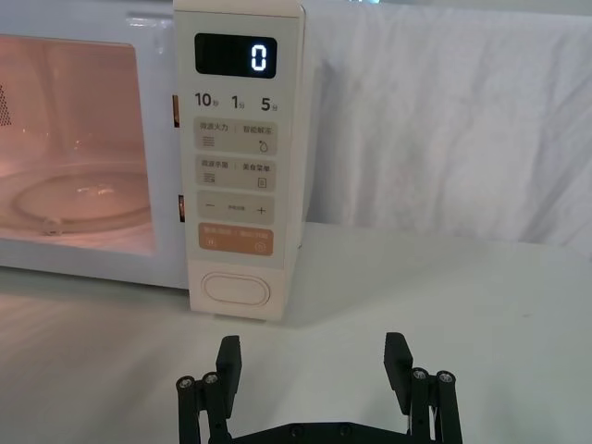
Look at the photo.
Please tell me the depth of pixel [529, 231] as seen from the camera.
Answer: 594 millimetres
How far off is the oval door button at [238, 288] from whoever took this picture?
Answer: 299 millimetres
the depth at pixel [443, 206]?
Answer: 598 millimetres
